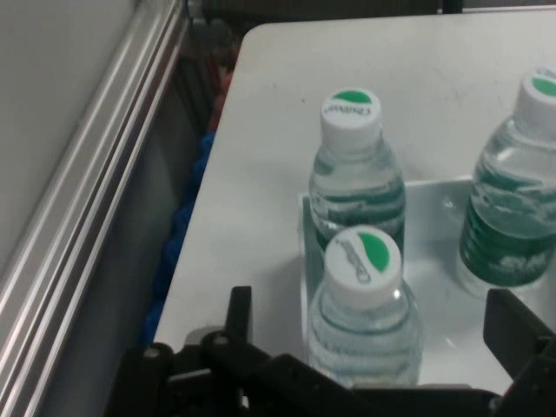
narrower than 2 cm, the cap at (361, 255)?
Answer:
no
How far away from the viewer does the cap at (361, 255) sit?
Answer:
23.0 cm
